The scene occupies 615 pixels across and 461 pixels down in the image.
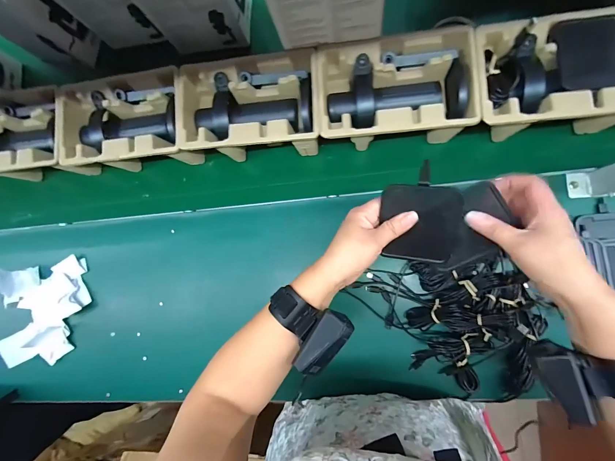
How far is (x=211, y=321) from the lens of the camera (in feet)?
1.98

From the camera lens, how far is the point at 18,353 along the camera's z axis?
0.58m

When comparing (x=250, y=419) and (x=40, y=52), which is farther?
(x=40, y=52)

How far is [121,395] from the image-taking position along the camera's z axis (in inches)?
22.08

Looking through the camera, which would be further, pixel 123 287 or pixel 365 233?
pixel 123 287

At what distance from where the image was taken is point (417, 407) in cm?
37.7

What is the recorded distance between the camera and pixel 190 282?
58.7 centimetres

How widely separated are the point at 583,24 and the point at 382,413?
580mm

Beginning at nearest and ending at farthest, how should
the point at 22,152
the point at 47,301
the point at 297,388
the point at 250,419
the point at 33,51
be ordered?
the point at 250,419 → the point at 297,388 → the point at 22,152 → the point at 47,301 → the point at 33,51

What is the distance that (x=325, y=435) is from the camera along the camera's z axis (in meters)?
0.34

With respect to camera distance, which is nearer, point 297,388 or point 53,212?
point 297,388

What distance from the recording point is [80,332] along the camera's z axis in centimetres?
58.6

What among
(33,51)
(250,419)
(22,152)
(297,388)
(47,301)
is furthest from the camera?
(33,51)

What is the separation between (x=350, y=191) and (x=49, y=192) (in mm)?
669

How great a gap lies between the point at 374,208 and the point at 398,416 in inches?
9.88

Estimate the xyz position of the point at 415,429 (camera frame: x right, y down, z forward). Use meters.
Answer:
(0.122, 0.225, 0.332)

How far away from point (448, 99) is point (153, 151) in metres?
0.48

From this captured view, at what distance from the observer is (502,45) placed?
1.387ft

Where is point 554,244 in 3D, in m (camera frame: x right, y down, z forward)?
(0.217, 0.013, 0.258)

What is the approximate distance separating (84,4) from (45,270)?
0.53 metres

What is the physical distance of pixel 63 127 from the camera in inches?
20.38

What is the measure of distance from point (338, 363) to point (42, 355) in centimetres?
56.8

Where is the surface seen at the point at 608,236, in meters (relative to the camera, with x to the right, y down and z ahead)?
(0.463, 0.009, 0.452)
